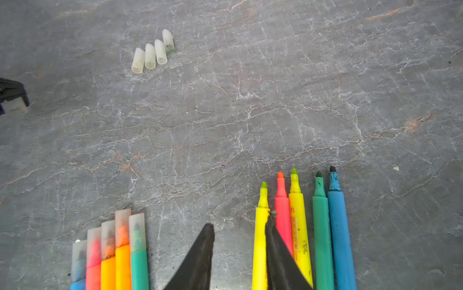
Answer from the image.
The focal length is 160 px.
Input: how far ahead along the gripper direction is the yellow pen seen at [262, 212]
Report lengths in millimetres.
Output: 57 mm more.
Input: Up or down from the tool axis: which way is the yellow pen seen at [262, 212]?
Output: Shift down.
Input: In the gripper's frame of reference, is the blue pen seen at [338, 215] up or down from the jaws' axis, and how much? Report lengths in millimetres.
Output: You'd move 47 mm down.
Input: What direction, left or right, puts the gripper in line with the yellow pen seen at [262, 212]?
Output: My answer: right.
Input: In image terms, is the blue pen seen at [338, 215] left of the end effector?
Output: No
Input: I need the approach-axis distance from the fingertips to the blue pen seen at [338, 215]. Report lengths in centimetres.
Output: Something like 4.9 cm.
